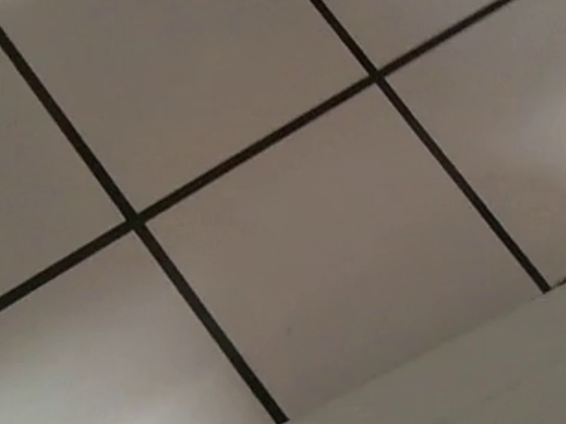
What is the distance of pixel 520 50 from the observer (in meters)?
0.278

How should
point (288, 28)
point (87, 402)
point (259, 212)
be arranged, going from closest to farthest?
point (87, 402), point (259, 212), point (288, 28)

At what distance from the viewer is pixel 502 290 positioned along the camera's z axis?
0.242m

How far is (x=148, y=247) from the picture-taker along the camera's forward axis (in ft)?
0.768

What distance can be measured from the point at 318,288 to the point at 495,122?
0.093 meters

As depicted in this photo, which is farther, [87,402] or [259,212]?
[259,212]

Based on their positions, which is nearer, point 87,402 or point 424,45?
point 87,402

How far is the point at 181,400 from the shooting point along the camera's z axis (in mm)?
218

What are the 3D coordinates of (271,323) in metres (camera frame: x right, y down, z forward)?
(-0.003, 0.035, 0.229)

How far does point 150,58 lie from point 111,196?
52 millimetres

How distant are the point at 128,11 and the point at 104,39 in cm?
1.4

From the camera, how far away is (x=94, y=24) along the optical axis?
26.0 cm

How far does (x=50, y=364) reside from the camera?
21.8cm

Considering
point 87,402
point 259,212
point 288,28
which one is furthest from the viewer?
point 288,28

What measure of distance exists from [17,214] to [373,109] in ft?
0.400

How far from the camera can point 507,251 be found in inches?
9.72

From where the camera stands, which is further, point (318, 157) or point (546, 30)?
point (546, 30)

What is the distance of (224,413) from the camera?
0.218 metres

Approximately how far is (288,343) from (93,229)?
0.070 meters

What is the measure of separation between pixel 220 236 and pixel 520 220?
0.105 meters

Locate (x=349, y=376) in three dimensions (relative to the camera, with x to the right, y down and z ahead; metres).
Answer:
(0.021, 0.052, 0.225)

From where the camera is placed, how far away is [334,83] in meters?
0.263

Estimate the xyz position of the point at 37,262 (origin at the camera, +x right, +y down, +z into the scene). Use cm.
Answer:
(-7.3, 1.6, 22.9)
